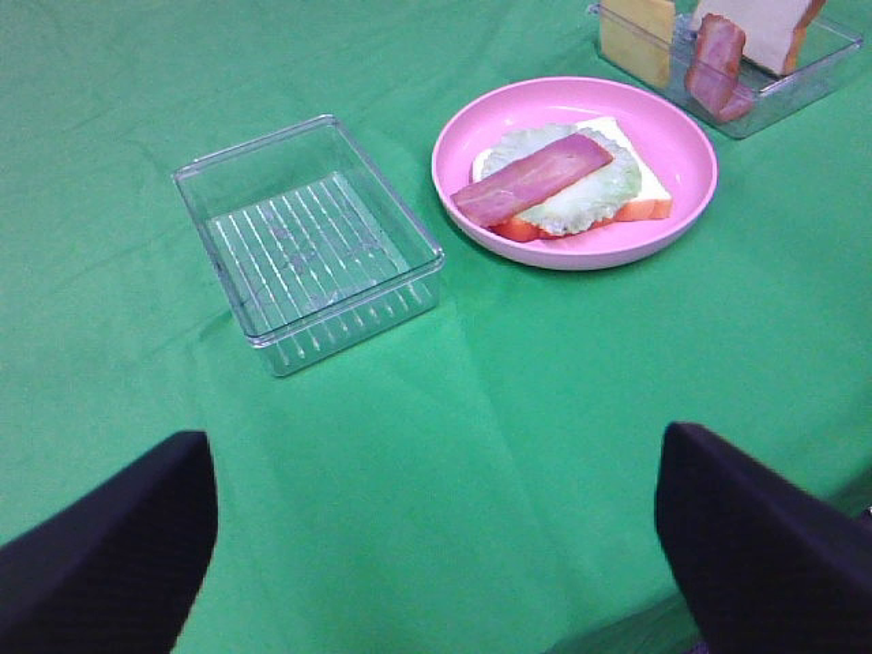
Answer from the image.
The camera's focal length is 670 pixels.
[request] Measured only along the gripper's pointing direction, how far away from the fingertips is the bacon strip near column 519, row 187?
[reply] I'd say 387 mm.
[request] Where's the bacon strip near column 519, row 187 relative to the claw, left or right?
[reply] Right, no doubt.
